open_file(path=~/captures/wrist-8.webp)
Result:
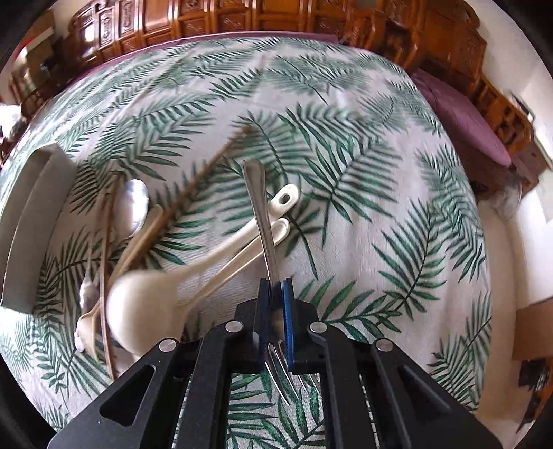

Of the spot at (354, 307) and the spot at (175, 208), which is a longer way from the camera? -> spot at (175, 208)
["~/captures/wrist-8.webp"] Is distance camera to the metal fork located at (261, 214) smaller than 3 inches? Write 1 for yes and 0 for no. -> 0
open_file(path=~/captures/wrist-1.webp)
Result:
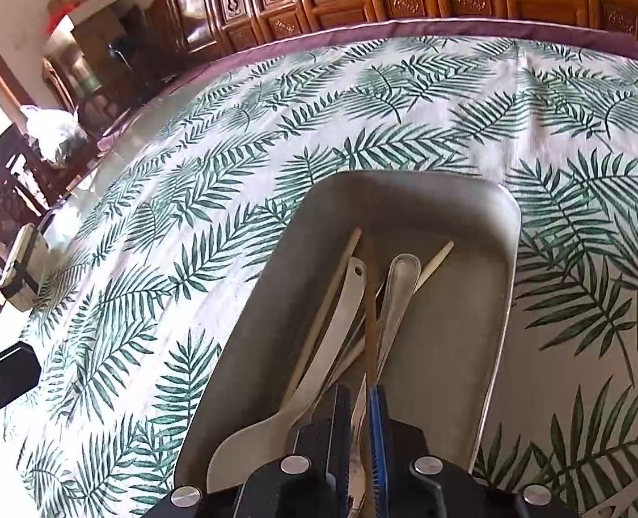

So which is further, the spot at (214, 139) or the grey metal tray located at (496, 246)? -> spot at (214, 139)
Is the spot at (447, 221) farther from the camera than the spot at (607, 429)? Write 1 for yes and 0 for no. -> 1
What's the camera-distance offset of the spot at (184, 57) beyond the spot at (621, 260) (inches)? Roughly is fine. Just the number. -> 52
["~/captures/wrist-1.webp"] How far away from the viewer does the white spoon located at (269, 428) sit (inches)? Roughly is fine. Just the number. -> 6
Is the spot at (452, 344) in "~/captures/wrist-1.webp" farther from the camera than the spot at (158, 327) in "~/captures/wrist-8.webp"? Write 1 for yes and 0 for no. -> 1
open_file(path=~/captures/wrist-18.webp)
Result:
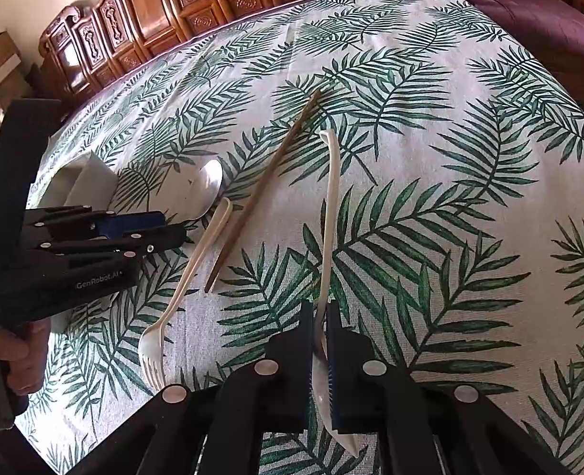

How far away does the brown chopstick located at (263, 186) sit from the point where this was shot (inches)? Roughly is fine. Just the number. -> 9
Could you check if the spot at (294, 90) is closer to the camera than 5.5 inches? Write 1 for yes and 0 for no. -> 0
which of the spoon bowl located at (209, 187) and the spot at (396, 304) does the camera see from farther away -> spoon bowl located at (209, 187)
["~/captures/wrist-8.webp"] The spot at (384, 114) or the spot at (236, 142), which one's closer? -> spot at (236, 142)
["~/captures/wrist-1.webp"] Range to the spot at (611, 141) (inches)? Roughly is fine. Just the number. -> 9
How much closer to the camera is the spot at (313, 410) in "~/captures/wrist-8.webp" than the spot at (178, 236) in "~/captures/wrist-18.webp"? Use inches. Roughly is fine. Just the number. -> 4
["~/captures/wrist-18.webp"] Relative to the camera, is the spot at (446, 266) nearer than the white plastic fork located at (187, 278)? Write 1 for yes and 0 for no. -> 1
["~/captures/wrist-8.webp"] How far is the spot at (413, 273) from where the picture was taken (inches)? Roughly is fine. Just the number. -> 6
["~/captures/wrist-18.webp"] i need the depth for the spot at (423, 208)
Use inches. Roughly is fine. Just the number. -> 7
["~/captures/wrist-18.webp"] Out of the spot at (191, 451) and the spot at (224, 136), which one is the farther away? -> spot at (224, 136)
